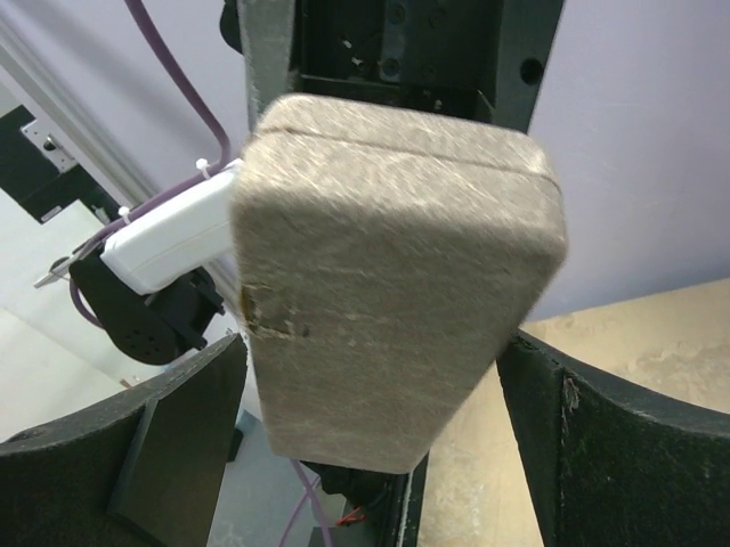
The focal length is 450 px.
Compute the norm of the vector from the surface at (x=670, y=266) to the surface at (x=177, y=241). Give it in inches.
Answer: 24.1
For the log: distance between the surface at (x=76, y=74) and the surface at (x=313, y=229), in inches?
Answer: 29.5
Order the surface at (x=177, y=241) and the surface at (x=76, y=74) by distance to the camera: which is closest?
Answer: surface at (x=177, y=241)
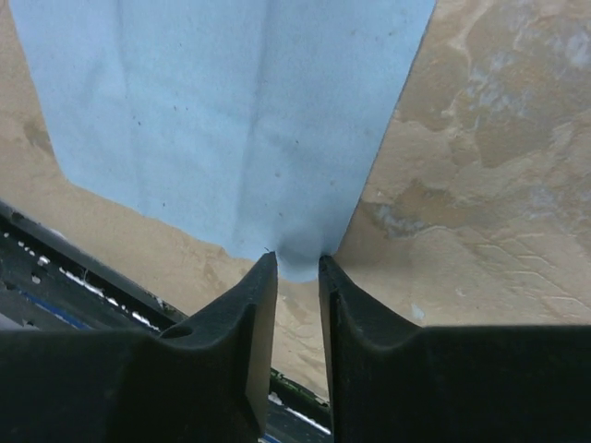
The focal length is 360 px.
Compute the norm of the vector from the surface at (x=252, y=116) to the surface at (x=416, y=134). Give it in inches.
Answer: 2.1
For the log: distance between the surface at (x=512, y=159) and the surface at (x=169, y=100), in inches?
Answer: 4.4
Order the surface at (x=416, y=134) and the surface at (x=102, y=312) by distance to the camera: which is closest?
Answer: surface at (x=416, y=134)
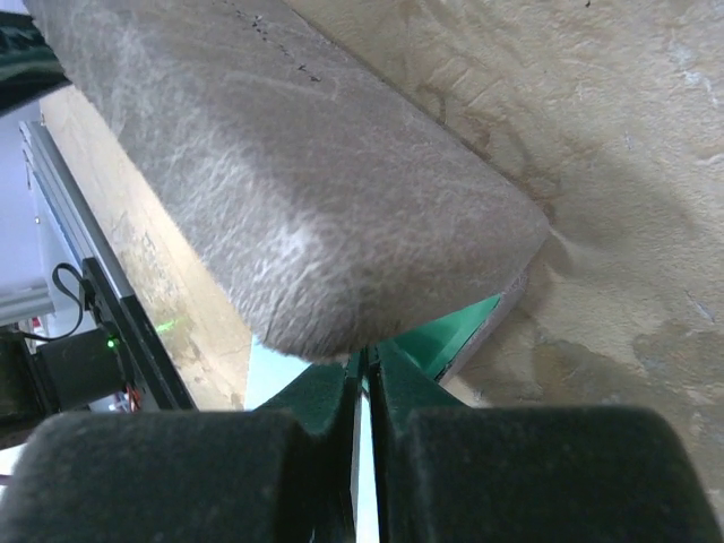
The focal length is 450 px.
Compute the norm of the vector from the surface at (x=674, y=464) to the surface at (x=476, y=146). Give it in inches.
Answer: 3.9
For the log: distance between the surface at (x=602, y=240) and the surface at (x=384, y=354), in inches?
Answer: 2.2
Order the surface at (x=578, y=362) and the surface at (x=674, y=464) by distance to the camera: which is closest?
Answer: surface at (x=674, y=464)
